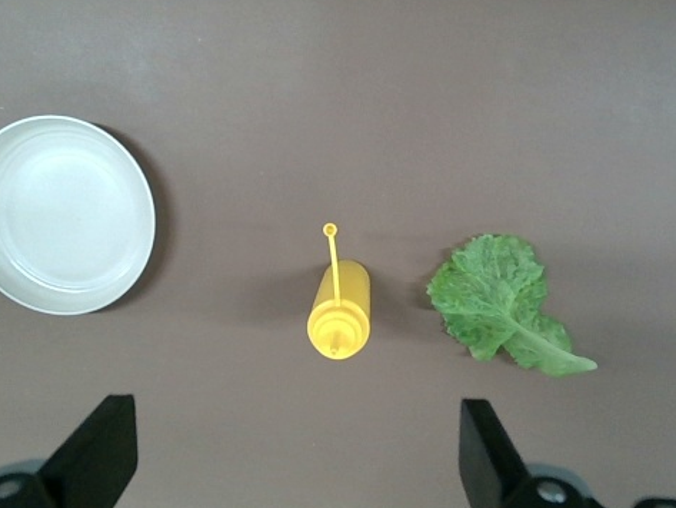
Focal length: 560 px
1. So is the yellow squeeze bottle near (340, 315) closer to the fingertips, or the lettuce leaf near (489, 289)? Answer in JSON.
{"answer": "yellow squeeze bottle"}
